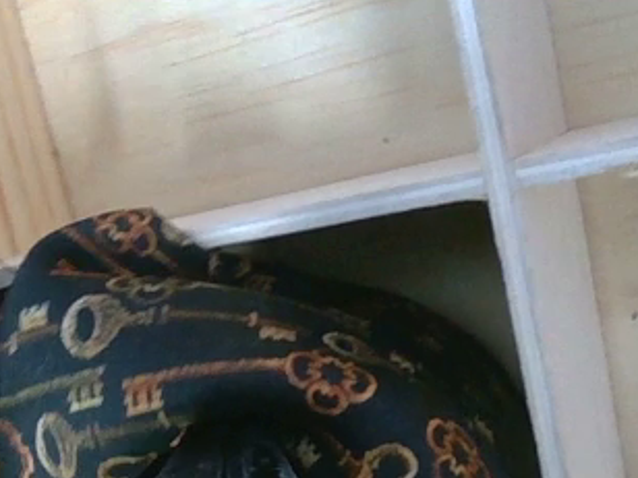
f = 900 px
<question>what is distance of the spot at pixel column 489, row 71 to the camera
1) 19.8 centimetres 2) 11.9 centimetres 3) 33.0 centimetres</question>
<answer>2) 11.9 centimetres</answer>
<question>Which one is less deep in the scene, the spot at pixel column 259, row 176 or the spot at pixel column 125, row 228?
1) the spot at pixel column 259, row 176 2) the spot at pixel column 125, row 228</question>
<answer>2) the spot at pixel column 125, row 228</answer>
<question>Depth reading at the spot at pixel column 299, row 166?
1) 2.2 centimetres 2) 8.9 centimetres 3) 17.9 centimetres 4) 4.5 centimetres</question>
<answer>3) 17.9 centimetres</answer>
